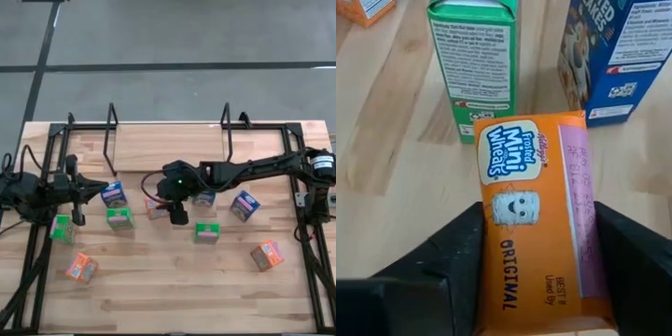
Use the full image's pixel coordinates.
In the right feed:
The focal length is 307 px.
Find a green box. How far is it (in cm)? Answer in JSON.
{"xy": [473, 61], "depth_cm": 15.7}
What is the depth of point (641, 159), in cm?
23.9
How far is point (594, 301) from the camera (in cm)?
8.3
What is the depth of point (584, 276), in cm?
8.5
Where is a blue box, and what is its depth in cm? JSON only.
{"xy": [621, 51], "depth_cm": 17.5}
